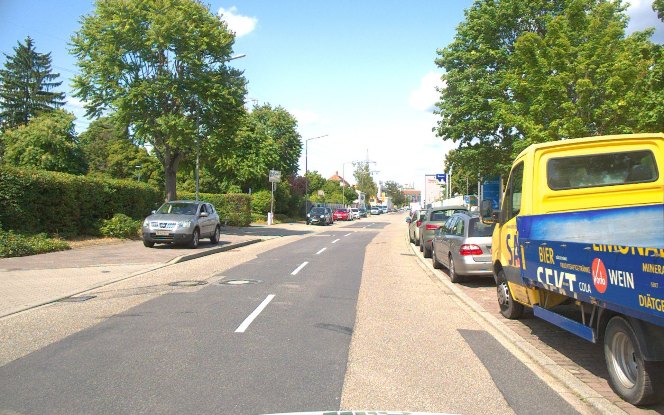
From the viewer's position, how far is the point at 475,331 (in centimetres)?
731

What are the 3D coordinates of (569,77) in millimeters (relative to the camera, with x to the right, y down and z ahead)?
(8009, -4150, 19293)

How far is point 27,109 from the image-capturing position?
6634cm

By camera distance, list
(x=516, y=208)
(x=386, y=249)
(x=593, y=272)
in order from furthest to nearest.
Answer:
(x=386, y=249)
(x=516, y=208)
(x=593, y=272)

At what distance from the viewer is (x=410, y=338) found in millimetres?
6829

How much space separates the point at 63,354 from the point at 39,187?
14514 mm

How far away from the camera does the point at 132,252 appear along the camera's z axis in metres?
17.3

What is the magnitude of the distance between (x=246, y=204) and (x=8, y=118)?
4237 cm

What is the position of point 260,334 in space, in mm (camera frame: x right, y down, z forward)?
(-937, 1521, 6821)

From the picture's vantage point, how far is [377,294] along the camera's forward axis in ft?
33.8

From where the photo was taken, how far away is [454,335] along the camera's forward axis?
697 cm

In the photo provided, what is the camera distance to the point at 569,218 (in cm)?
677

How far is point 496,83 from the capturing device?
26023 mm

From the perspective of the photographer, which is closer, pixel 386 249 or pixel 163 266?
pixel 163 266

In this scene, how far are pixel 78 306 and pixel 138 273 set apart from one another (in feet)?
13.8

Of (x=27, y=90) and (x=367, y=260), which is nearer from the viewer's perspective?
(x=367, y=260)

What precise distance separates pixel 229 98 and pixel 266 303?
2079cm

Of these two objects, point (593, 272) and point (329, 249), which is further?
point (329, 249)

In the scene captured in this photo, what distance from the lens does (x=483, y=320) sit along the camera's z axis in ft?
27.0

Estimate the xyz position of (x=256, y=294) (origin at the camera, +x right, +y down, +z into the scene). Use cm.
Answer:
(-146, 154, 1001)

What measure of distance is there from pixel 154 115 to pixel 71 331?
21.9 m

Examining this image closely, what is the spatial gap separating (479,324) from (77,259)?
37.6 ft

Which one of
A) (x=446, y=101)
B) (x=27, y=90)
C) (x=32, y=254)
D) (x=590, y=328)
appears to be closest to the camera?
(x=590, y=328)
